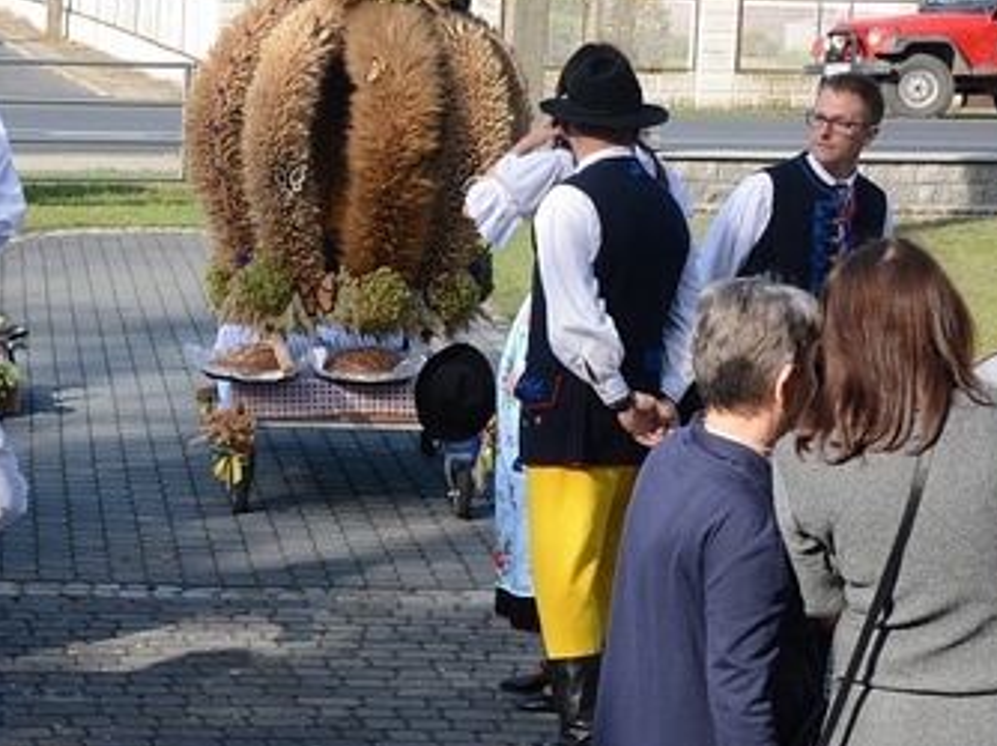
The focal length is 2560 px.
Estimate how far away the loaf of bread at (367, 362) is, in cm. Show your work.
Edge pixels: (323, 364), (400, 364)
Actual size ≈ 32.5 cm
Size in the image = 400 - 323 = 77 px
Distance = focal length · actual size / size in the image = 2560 · 32.5 / 77 = 1080.5 cm
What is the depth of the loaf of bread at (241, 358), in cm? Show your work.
Edge pixels: (208, 367), (280, 361)
Actual size ≈ 30.8 cm
Size in the image = √((280 - 208)² + (367 - 361)²) = 72 px
Distance = focal length · actual size / size in the image = 2560 · 30.8 / 72 = 1095.1 cm
